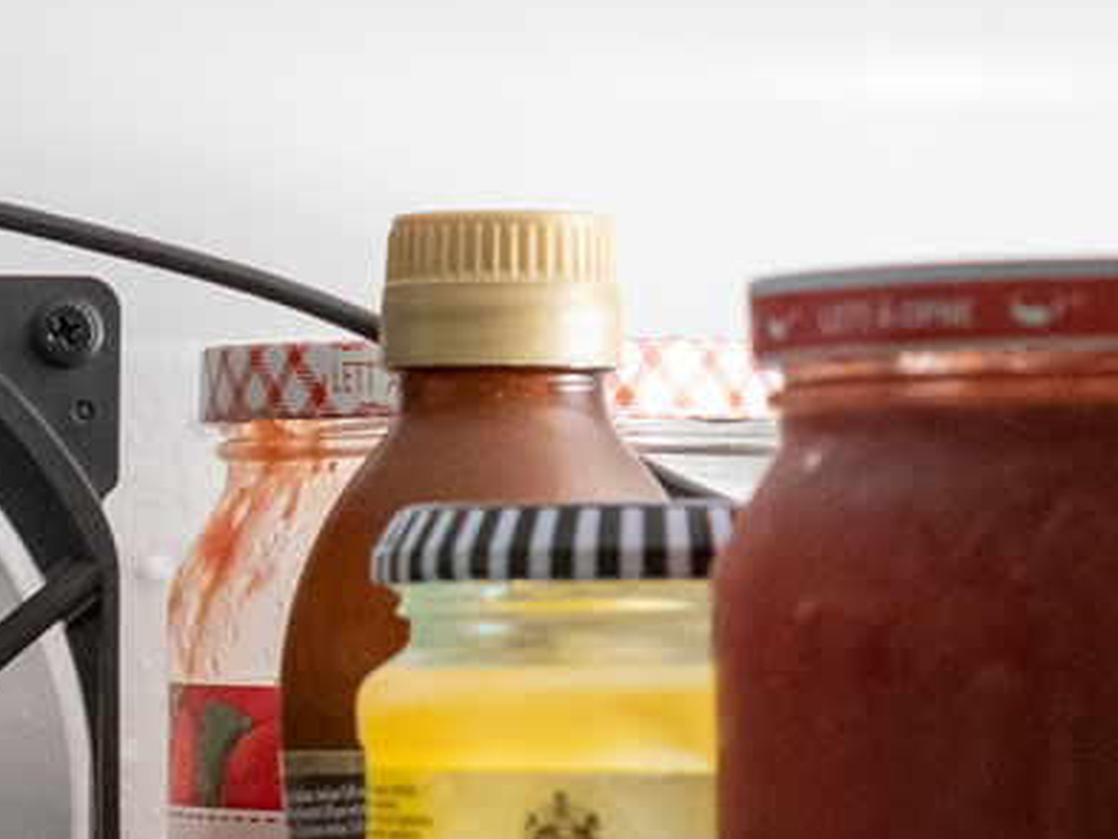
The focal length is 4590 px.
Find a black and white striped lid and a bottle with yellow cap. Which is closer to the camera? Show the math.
Black and white striped lid: at (551, 540), depth ≈ 57.3 cm
Bottle with yellow cap: at (443, 443), depth ≈ 63.2 cm
Comparison: 57.3 < 63.2
Answer: black and white striped lid
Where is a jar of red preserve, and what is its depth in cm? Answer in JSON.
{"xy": [238, 683], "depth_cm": 69.7}
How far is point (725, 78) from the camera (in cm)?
77.8
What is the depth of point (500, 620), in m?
0.588
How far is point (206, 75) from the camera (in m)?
0.773
